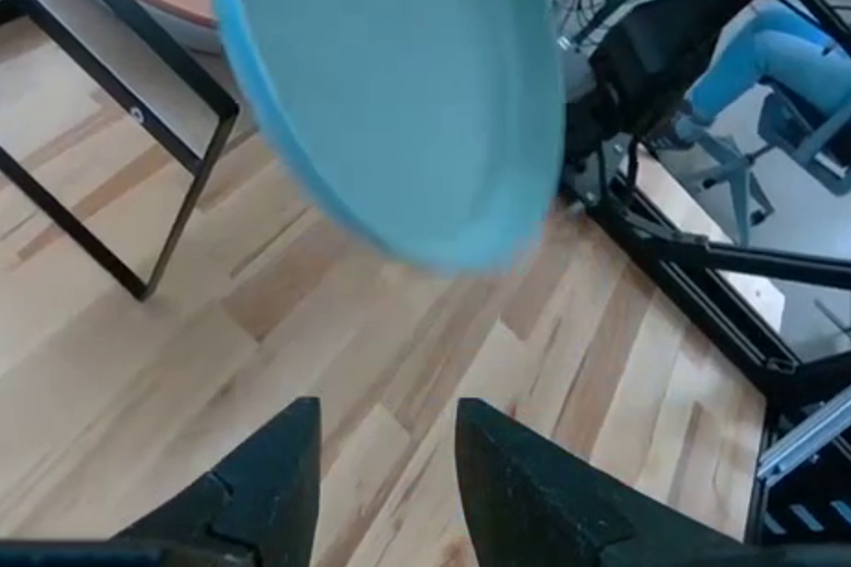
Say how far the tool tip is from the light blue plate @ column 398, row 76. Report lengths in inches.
6.8
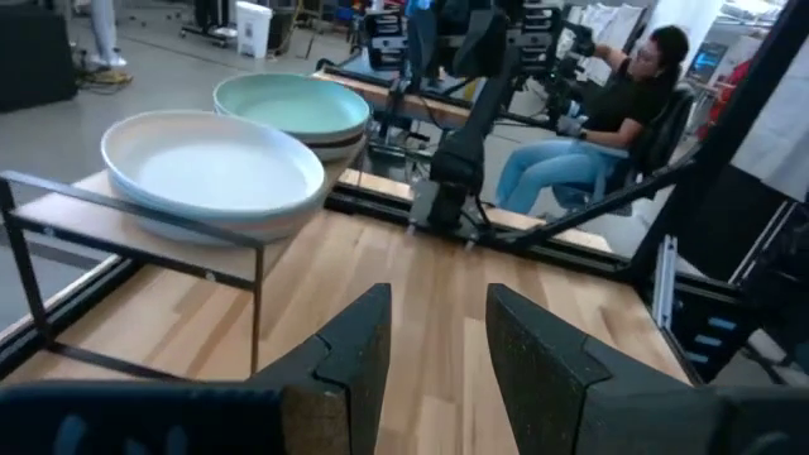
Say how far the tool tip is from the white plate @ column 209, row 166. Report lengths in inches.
14.0
